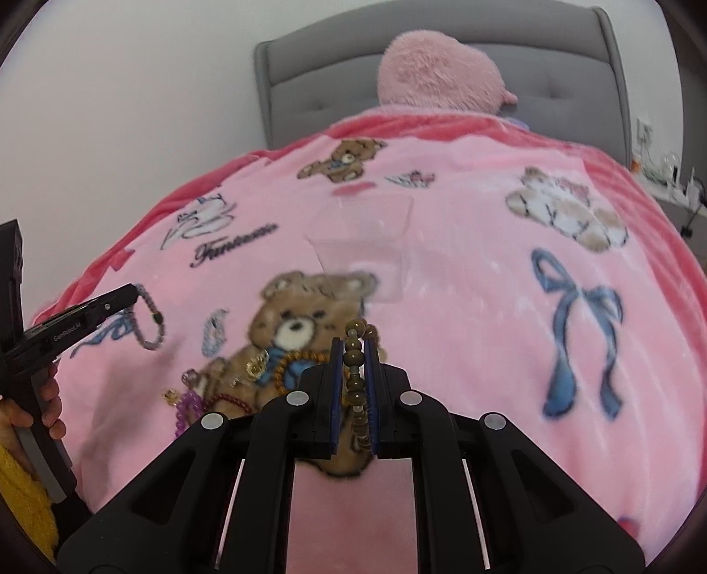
### From where this photo was taken, how far away is the point at (x=323, y=319)? In mm, please. Leave out the unit.
266

### From where this photo was taken, how far away is the point at (x=175, y=161)? In mm, please. Leave out the unit.
811

### What's the straight distance from the point at (x=335, y=419) over to the point at (x=175, y=161)? In mm, please. Leave out the unit.
1129

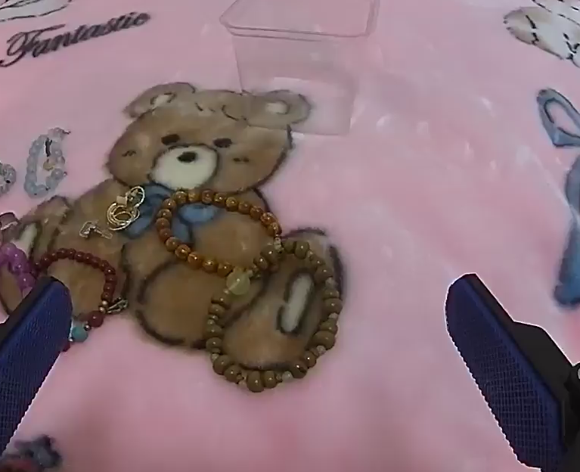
### From where this photo was taken, how far away is the point at (x=234, y=153)? In mm, please. Leave out the unit.
290

### From where this photo was taken, how far away is the point at (x=65, y=71)? In mm, please. Leave out the unit.
370

### What's the straight distance from the point at (x=394, y=392) over to the point at (x=111, y=329)? In mm, please. Leave out the unit.
130

